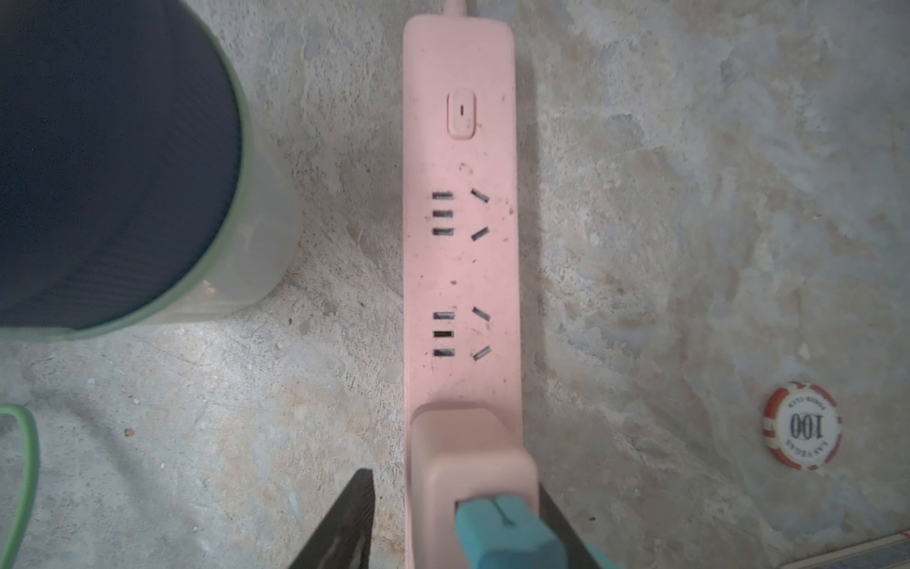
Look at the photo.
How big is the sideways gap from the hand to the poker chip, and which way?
Right 18.2 cm.
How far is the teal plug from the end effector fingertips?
3.7 cm.
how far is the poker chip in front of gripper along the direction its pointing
5.6 cm.
